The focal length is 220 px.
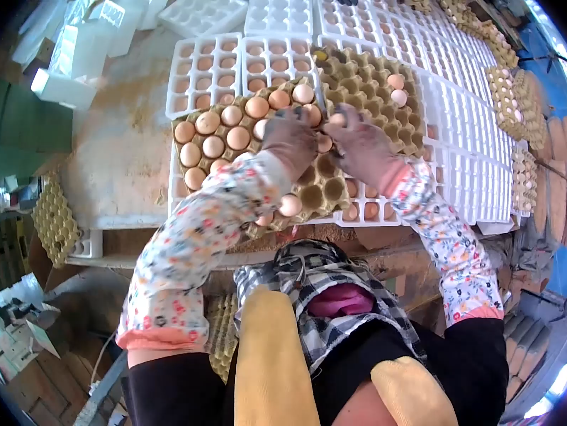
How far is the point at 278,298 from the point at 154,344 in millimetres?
150

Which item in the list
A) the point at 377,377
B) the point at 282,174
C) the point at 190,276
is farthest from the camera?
the point at 282,174

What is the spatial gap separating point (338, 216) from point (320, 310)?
11.23 inches

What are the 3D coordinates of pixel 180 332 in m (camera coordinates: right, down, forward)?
(-0.088, 0.102, 0.151)

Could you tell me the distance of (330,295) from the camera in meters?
0.27

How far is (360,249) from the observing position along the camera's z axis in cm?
62.4

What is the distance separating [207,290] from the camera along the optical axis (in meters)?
1.22

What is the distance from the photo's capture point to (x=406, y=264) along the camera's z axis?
60.29 inches

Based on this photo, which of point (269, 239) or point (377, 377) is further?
point (269, 239)

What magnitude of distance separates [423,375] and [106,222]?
2.562ft

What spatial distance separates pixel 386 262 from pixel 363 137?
1452 mm

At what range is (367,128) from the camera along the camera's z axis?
0.29 m

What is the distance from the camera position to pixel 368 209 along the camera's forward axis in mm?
508

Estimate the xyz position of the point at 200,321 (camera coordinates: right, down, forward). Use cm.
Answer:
(-8.1, 10.5, 18.2)

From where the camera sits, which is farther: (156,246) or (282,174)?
(282,174)

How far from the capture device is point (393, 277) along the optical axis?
55.93 inches

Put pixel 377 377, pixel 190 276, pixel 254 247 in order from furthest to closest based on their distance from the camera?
pixel 254 247, pixel 190 276, pixel 377 377

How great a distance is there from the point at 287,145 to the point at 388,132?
0.976 feet

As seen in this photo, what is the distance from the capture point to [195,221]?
21.3 centimetres

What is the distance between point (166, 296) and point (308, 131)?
0.908 ft

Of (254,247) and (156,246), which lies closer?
(156,246)

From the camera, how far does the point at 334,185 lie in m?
0.42

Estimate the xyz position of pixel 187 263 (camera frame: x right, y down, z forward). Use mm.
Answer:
(-95, 50, 197)
